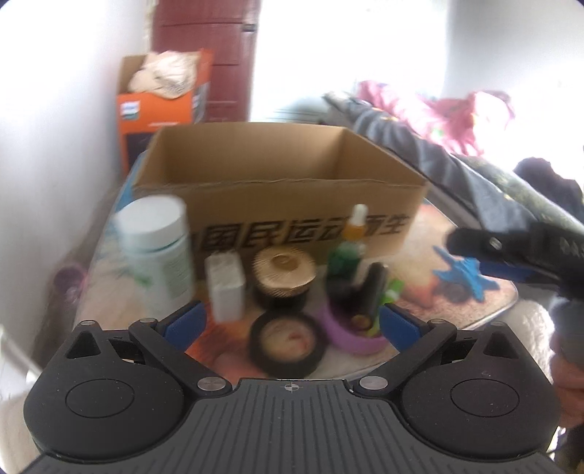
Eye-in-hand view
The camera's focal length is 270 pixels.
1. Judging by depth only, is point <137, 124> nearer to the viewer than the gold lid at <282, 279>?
no
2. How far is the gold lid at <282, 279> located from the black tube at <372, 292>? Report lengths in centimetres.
Approximately 7.6 cm.
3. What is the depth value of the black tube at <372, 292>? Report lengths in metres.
About 0.222 m.
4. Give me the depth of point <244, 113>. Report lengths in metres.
It's about 1.949 m away.
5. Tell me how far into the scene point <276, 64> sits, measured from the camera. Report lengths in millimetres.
About 1746 mm from the camera.
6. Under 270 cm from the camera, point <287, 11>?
yes
